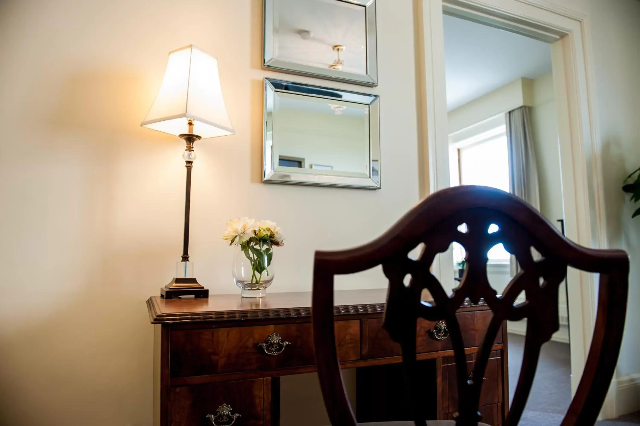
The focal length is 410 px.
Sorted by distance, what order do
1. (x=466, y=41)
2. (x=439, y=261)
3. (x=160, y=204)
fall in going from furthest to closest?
(x=466, y=41) > (x=439, y=261) > (x=160, y=204)

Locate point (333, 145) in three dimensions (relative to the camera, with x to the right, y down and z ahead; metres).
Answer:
(0.06, -0.31, 1.89)

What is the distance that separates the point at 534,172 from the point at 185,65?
14.2 feet

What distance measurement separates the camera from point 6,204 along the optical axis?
1.39m

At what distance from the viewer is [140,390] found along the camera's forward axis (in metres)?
1.50

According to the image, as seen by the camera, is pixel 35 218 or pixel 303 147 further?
pixel 303 147

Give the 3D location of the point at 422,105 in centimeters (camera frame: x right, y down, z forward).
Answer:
(53, -55, 210)

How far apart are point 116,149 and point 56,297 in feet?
1.86

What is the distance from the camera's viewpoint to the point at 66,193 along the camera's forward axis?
147 centimetres

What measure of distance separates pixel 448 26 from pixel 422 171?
208cm

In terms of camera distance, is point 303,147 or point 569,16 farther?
point 569,16

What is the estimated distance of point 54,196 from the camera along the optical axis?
4.76ft

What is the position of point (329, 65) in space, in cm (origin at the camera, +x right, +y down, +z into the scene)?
(5, -69, 192)

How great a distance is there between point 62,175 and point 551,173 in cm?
474

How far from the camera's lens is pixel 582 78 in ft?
8.47

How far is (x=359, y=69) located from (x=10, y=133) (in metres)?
1.44

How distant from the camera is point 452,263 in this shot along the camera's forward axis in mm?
2021

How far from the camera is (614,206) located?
2570 millimetres

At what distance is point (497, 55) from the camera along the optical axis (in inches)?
162

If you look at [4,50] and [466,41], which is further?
[466,41]

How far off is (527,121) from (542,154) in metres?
0.42

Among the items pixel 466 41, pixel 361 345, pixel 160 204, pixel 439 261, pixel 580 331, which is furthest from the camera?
pixel 466 41

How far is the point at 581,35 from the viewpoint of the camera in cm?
265
